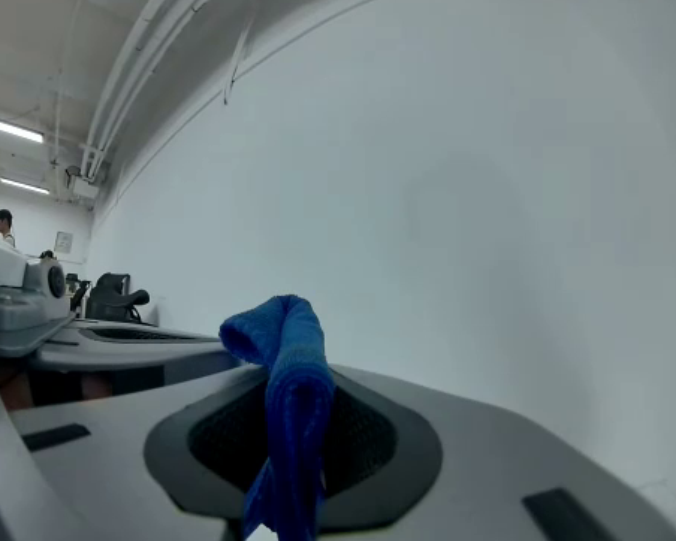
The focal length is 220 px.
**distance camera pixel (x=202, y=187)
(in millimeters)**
732 millimeters.

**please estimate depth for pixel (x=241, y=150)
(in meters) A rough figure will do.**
0.64 meters.

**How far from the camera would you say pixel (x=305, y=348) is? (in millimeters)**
90 millimeters.

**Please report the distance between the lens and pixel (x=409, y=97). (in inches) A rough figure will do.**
16 inches.

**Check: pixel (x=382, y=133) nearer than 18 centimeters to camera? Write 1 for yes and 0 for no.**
0

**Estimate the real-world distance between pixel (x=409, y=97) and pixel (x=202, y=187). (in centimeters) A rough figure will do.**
76 centimeters.

